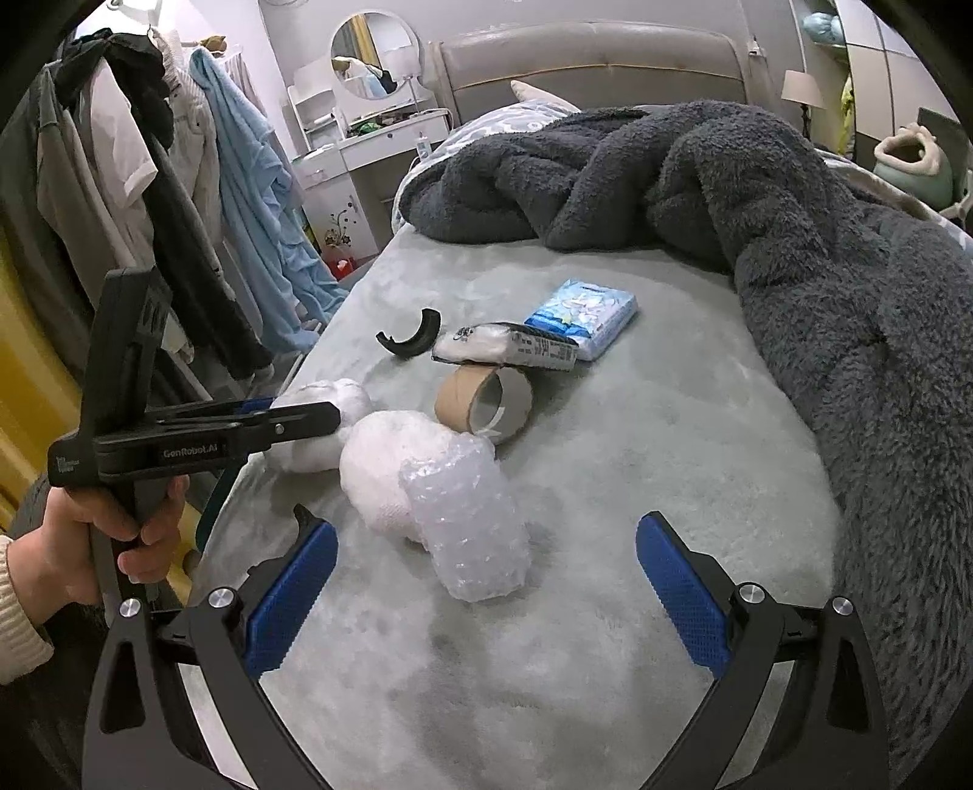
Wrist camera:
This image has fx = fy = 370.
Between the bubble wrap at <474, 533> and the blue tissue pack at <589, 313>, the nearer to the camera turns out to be the bubble wrap.
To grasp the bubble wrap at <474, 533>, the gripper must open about 35 millimetres.
